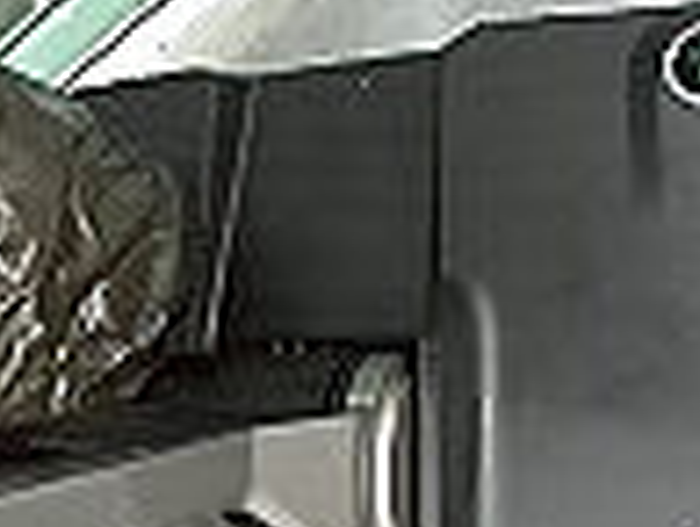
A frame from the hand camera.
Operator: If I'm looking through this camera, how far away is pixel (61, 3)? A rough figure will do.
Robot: 805 millimetres
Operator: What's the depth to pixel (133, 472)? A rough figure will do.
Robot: 203 millimetres
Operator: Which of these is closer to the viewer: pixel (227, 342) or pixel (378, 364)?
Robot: Pixel (378, 364)
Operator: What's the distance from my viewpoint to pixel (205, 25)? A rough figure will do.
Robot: 821 millimetres
